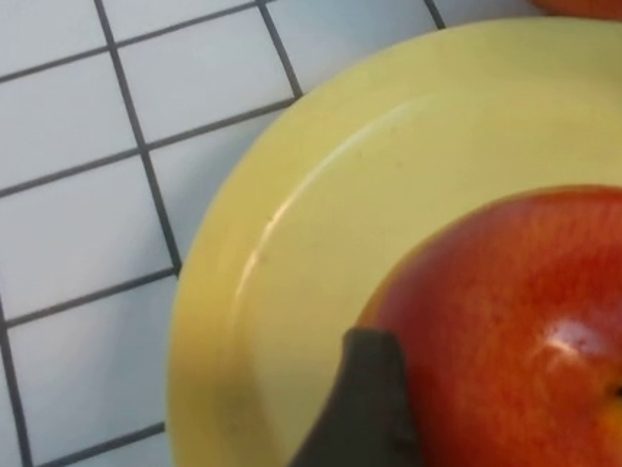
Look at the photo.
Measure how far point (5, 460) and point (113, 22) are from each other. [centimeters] My estimate is 14.1 centimeters.
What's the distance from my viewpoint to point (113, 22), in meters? Close to 0.288 meters.
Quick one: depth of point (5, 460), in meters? The camera is 0.231 meters from point (5, 460).
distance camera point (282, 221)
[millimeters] Looks like 243 millimeters.
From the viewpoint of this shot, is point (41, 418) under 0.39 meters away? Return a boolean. True
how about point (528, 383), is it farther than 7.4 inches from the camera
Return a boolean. False
